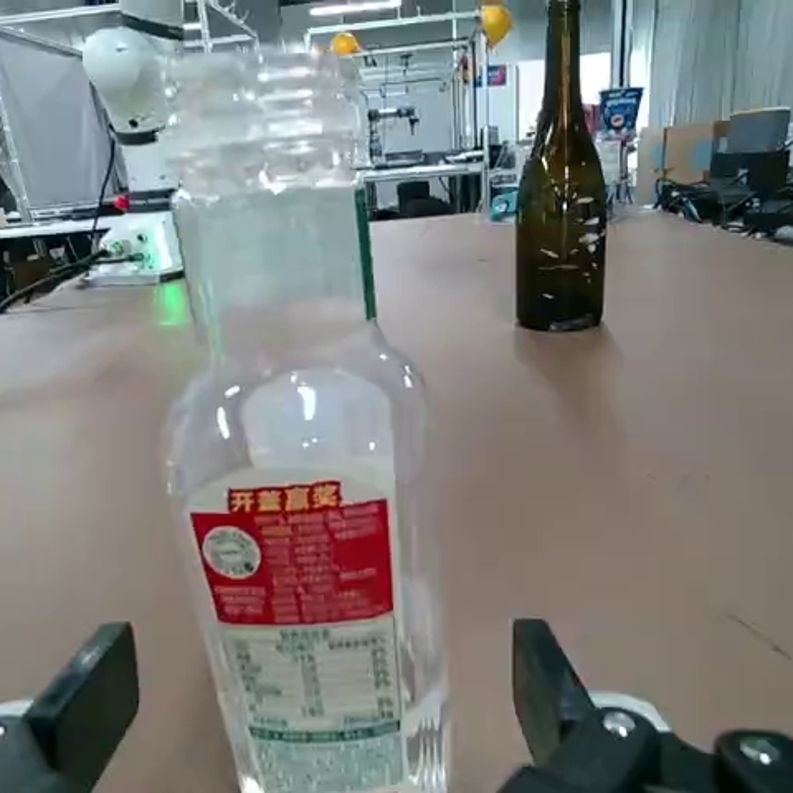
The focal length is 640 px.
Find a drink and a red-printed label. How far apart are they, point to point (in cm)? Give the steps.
Drink: pixel (294, 450), depth ≈ 12.8 cm
Red-printed label: pixel (294, 557), depth ≈ 13.2 cm
Gap in the image plane ≈ 2.3 cm
Depth gap = 13.2 - 12.8 = 0.4 cm
Straight-line distance = sqrt(gap in the image plane^2 + depth gap^2) = sqrt(2.3^2 + 0.4^2) = 2.3 cm
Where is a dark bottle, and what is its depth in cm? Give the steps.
Pixel: (564, 189)
Edge pixels: (526, 164), (601, 167)
Size in pixels = sqrt((601 - 526)^2 + (167 - 164)^2) = 75 px
Real size ≈ 6.8 cm
Distance from the camera = focal length * real size / size in pixels = 640 * 6.8 / 75 = 58.0 cm
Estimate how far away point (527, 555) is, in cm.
29.5
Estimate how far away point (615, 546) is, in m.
0.30
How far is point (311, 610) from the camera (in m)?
0.14
